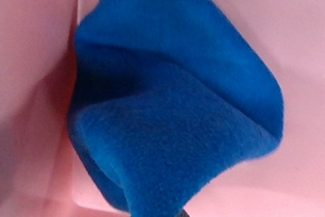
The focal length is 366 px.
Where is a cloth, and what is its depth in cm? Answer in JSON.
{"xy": [168, 110], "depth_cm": 15.7}
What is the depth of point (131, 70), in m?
0.190
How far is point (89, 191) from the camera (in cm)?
29.1
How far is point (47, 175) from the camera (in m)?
0.230
